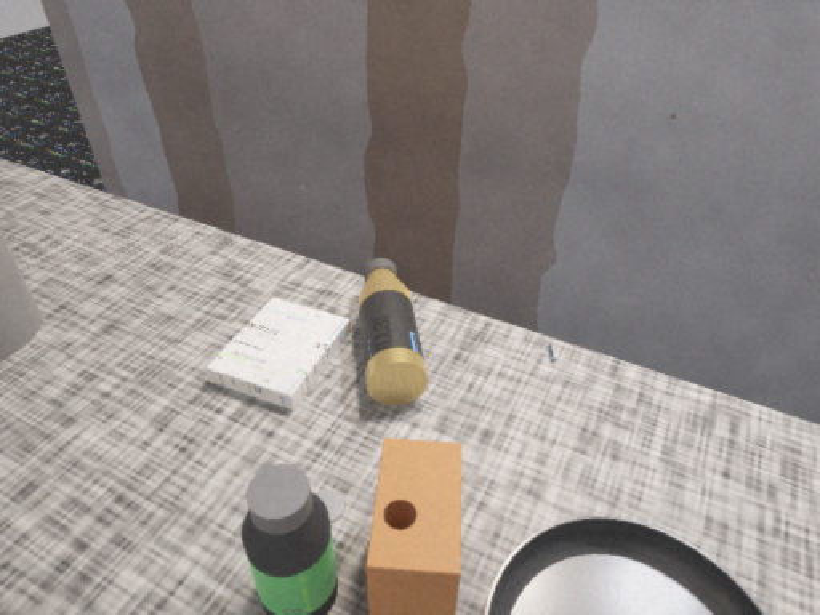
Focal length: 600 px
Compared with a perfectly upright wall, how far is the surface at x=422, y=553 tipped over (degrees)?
roughly 90 degrees
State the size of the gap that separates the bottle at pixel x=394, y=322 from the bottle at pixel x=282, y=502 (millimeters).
roughly 119mm
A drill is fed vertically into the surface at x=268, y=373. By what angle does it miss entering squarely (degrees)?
roughly 0 degrees
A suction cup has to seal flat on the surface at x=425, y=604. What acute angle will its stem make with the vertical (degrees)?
roughly 90 degrees
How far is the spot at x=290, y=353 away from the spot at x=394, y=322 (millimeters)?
roughly 87mm
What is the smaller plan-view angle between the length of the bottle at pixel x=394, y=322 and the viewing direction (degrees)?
roughly 8 degrees
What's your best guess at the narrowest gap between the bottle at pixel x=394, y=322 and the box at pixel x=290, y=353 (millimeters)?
roughly 9mm
